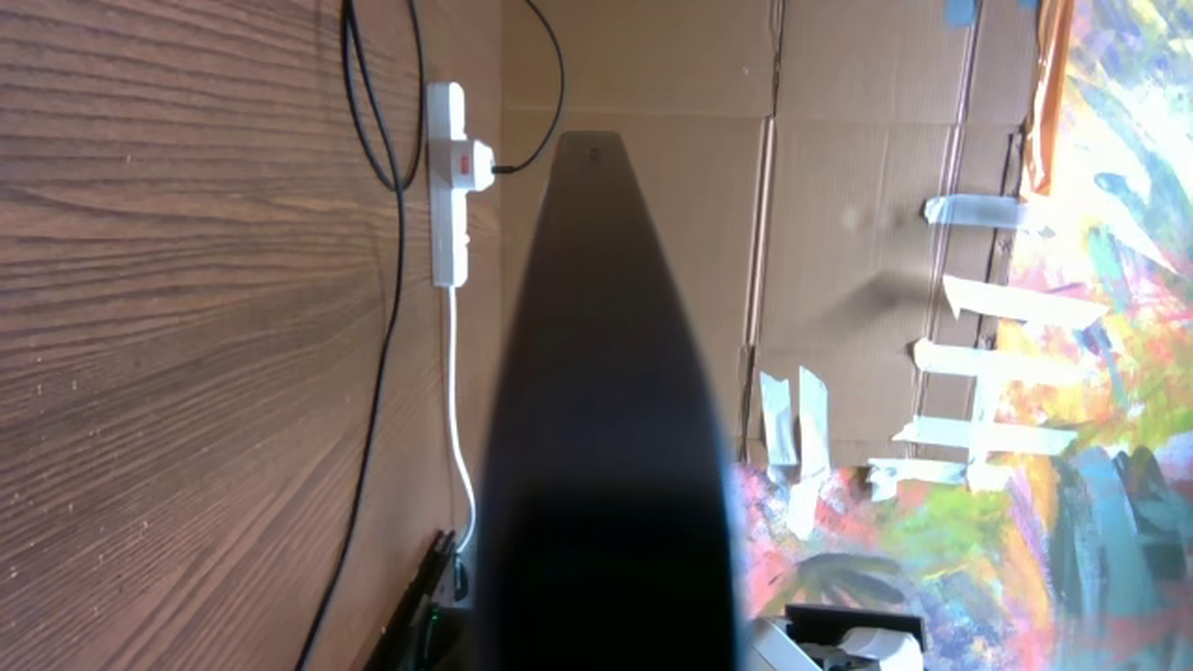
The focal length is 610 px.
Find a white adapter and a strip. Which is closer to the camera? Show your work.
White adapter: at (457, 155), depth ≈ 59.4 cm
Strip: at (988, 299), depth ≈ 103.5 cm
Depths: 59.4 < 103.5
Closer: white adapter
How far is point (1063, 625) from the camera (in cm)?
117.8
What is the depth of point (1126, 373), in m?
1.07
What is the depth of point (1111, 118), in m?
0.99
